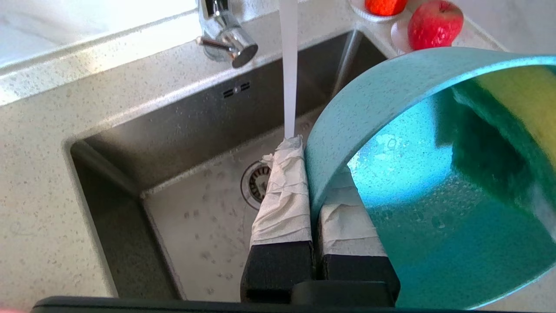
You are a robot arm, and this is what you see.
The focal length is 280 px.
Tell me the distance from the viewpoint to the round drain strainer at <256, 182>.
59.2 cm

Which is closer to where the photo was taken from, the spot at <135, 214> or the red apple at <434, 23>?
the red apple at <434, 23>

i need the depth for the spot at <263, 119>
58.6 cm

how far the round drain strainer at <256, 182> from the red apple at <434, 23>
41.6 cm

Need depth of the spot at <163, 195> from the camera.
56.5 cm

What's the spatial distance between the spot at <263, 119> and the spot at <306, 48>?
17.0 cm

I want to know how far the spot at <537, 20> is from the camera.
47.5 cm

